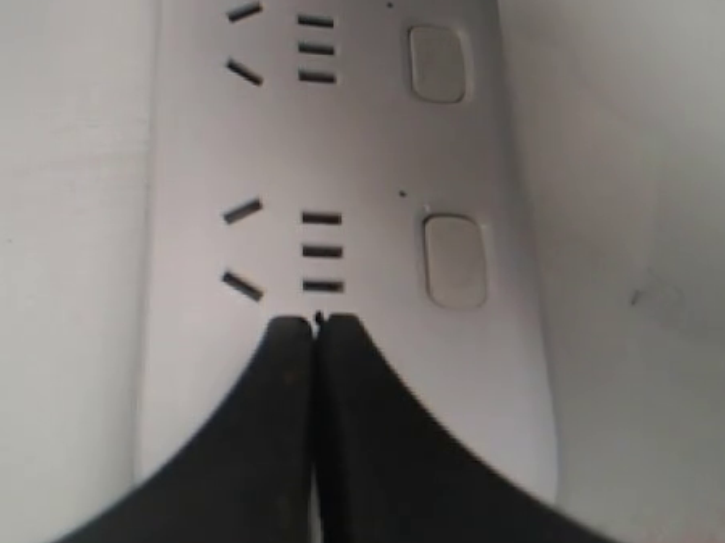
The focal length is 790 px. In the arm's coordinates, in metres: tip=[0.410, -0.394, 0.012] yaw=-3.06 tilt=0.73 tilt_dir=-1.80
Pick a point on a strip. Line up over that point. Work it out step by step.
Strip: at (340, 134)
Spot straight below the gripper: (268, 419)
Gap right in the picture ≈ 0.009 m
Gap up in the picture ≈ 0.051 m
Picture right, in the arm's axes = (cos(yaw), sin(yaw)) = (cos(-3.06), sin(-3.06)) = (-0.997, -0.082)
Picture up, in the arm's axes = (-sin(yaw), cos(yaw)) = (0.082, -0.997)
Move = gap right × picture right + gap up × picture up = 0.009 × (-0.997, -0.082) + 0.051 × (0.082, -0.997) = (-0.005, -0.052) m
Goal = tip + move = (0.410, -0.394) + (-0.005, -0.052) = (0.405, -0.446) m
Distance to move = √((-0.005)² + (-0.052)²) = 0.052 m
Lined up before moving (within 0.02 m)? 0.052 ≥ 0.02, so no
